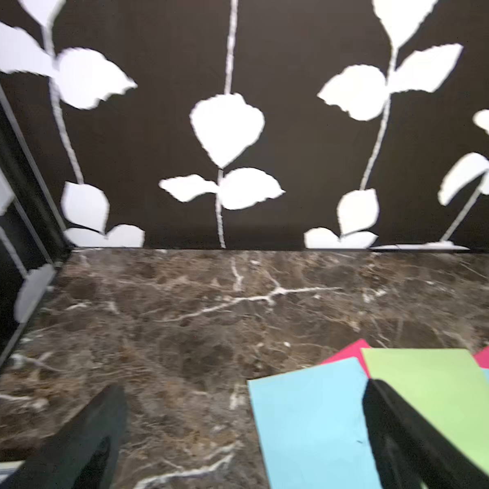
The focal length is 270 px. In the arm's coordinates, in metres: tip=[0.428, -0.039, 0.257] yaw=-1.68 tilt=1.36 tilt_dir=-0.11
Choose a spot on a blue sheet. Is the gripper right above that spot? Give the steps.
Blue sheet: at (305, 428)
Going straight down, the gripper lands: below the image
Error right in the image ~ 0.081 m
Error up in the image ~ 0.070 m
Image right, in the arm's axes = (cos(yaw), sin(yaw)) = (cos(-1.68), sin(-1.68)) = (-0.109, -0.994)
Image up, in the arm's axes = (-sin(yaw), cos(yaw)) = (0.994, -0.109)
Move = error right * image right + error up * image up = 0.081 * (-0.109, -0.994) + 0.070 * (0.994, -0.109) = (0.061, -0.088) m
Goal = tip + move = (0.428, -0.039) + (0.061, -0.088) = (0.489, -0.127) m
Length of the move = sqrt(0.061**2 + (-0.088)**2) = 0.107 m
Lined up (within 0.02 m)? 0.107 >= 0.02, so no
